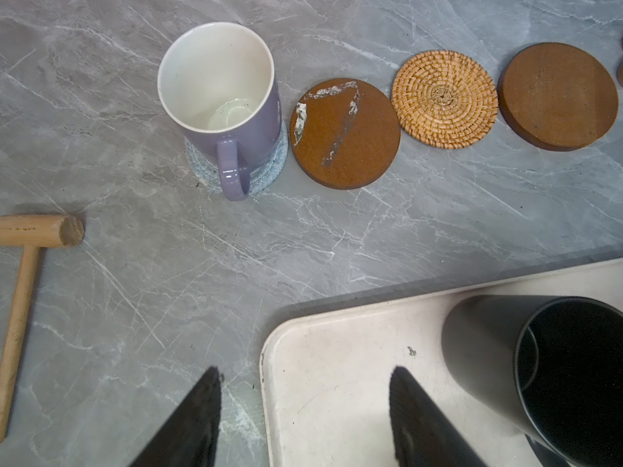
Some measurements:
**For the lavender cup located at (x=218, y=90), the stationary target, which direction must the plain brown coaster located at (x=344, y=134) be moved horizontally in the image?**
left

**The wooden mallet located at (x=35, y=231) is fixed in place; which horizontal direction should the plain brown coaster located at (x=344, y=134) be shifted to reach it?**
left

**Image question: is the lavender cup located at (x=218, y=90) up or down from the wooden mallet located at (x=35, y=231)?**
up

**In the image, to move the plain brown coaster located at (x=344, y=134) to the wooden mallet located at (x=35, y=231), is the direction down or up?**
down

